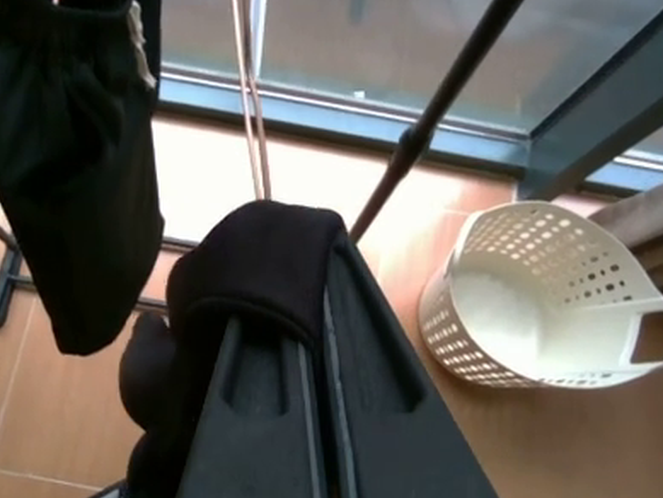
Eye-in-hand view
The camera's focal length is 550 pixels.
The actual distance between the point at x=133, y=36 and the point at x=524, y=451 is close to one hundred twenty-five centimetres.
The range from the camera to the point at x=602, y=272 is one hundred twenty-three centimetres.
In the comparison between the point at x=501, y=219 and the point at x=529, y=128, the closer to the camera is the point at x=501, y=219.
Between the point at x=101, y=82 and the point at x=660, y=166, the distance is one hundred sixty-eight centimetres.
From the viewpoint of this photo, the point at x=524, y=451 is one hundred thirty-four centimetres away.
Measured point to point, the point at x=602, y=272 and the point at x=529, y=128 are forty-seven centimetres apart.
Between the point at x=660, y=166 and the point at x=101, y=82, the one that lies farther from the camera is the point at x=660, y=166.
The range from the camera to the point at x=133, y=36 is forty-eight centimetres.
